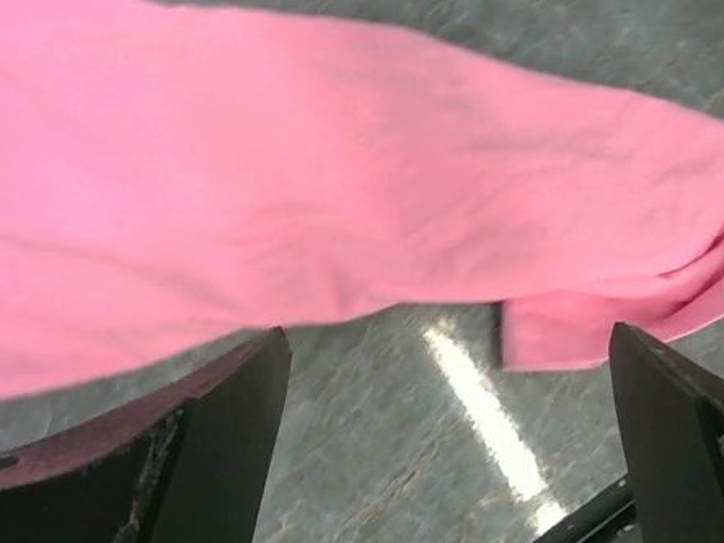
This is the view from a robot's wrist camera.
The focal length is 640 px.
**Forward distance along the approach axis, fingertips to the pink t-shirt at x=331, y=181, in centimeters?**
Estimated 15.3 centimeters.

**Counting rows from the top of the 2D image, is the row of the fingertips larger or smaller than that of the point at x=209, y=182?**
The row number is larger for the fingertips.

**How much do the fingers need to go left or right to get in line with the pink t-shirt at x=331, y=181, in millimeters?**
Roughly 59 millimeters to the left.

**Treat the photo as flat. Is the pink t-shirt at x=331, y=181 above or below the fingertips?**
In the photo, the pink t-shirt at x=331, y=181 is above the fingertips.

